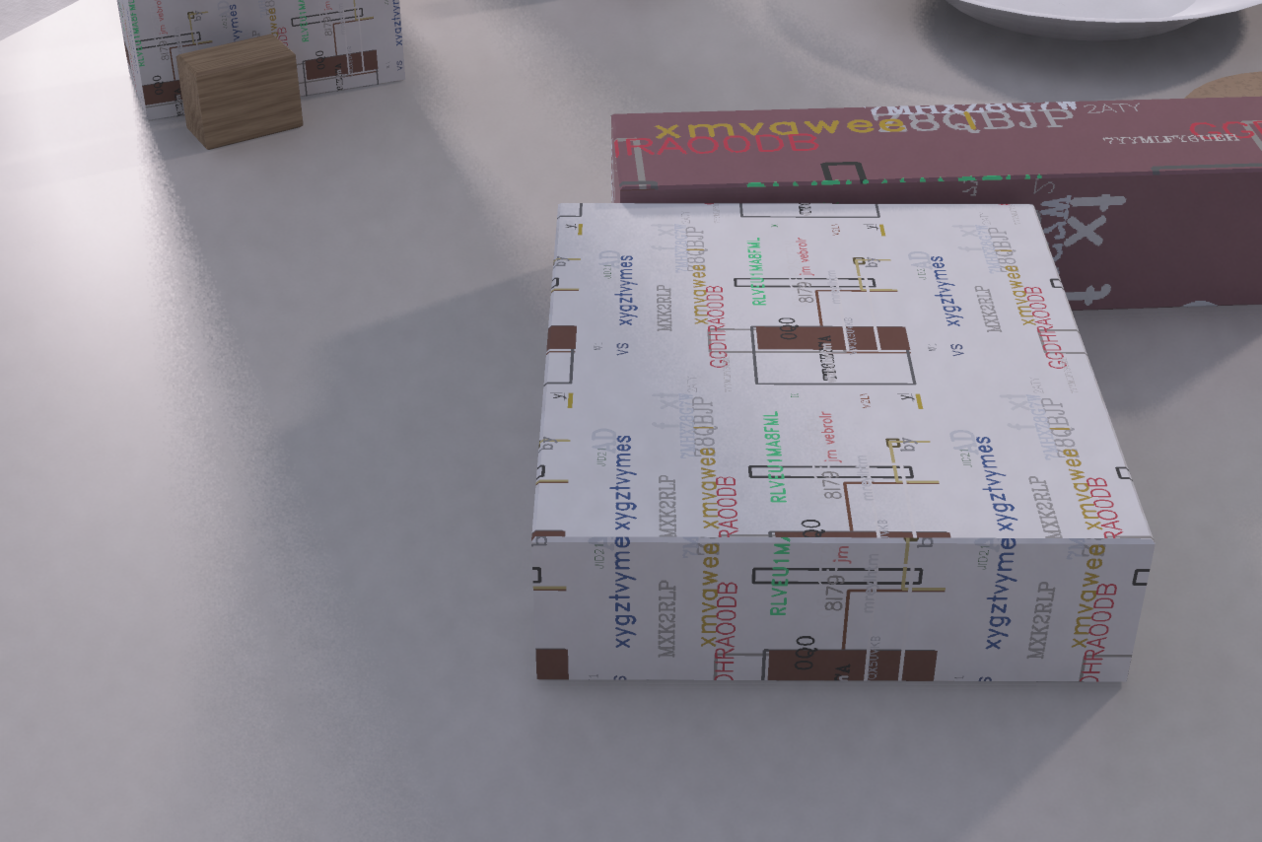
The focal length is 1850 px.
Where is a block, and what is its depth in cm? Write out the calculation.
Position in the image: (240, 91)
Edges: (183, 104), (297, 79)
Size in pixels = √((297 − 183)² + (104 − 79)²) = 117 px
Physical size ≈ 3.7 cm
Distance = focal length × physical size ÷ size in pixels = 1850 × 3.7 ÷ 117 = 58.5 cm
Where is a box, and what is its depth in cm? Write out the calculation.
Position in the image: (825, 452)
Edges: (540, 441), (1118, 443)
Size in pixels = √((1118 − 540)² + (443 − 441)²) = 578 px
Physical size ≈ 12.6 cm
Distance = focal length × physical size ÷ size in pixels = 1850 × 12.6 ÷ 578 = 40.3 cm
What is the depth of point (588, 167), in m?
0.59
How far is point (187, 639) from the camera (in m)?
0.41
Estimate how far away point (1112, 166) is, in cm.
49.9
